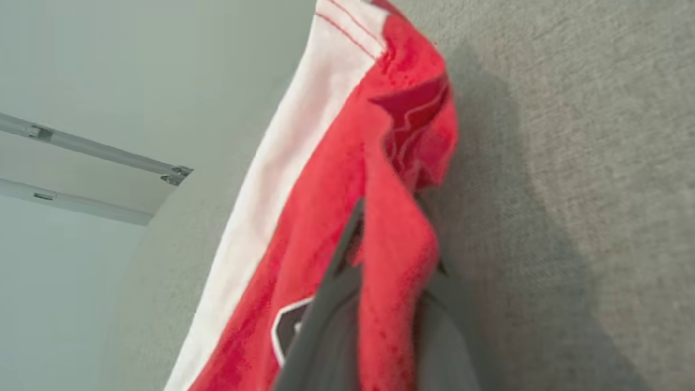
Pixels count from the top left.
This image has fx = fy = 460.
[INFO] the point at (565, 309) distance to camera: 9.7 cm
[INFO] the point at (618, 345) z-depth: 8.7 cm
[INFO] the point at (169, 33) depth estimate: 63.7 cm
